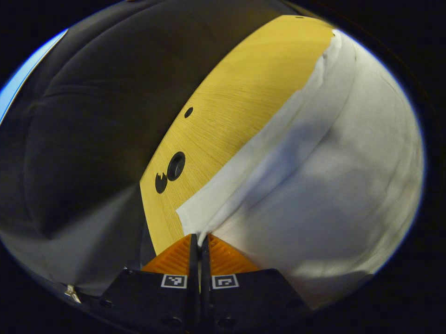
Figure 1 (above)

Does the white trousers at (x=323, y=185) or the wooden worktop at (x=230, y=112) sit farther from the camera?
The wooden worktop is deeper.
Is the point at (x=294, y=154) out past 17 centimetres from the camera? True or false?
false
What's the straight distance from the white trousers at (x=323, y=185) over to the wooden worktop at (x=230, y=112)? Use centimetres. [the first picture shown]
Looks like 15.6 centimetres.
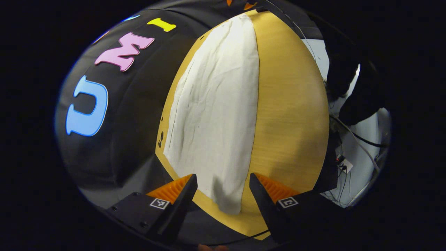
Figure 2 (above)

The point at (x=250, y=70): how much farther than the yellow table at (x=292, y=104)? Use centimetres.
Estimated 5.7 centimetres.
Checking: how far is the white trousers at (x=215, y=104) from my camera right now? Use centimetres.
About 23.0 centimetres.
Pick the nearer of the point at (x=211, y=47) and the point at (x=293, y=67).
the point at (x=293, y=67)
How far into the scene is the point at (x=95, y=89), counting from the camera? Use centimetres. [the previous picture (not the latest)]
The depth is 14.1 centimetres.
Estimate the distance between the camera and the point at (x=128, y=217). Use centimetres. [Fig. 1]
I'd say 32.8 centimetres.
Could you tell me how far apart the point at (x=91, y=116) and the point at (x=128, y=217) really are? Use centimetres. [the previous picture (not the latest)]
My estimate is 31.4 centimetres.
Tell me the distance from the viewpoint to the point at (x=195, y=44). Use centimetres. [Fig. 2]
The camera is 65.3 centimetres from the point at (x=195, y=44).
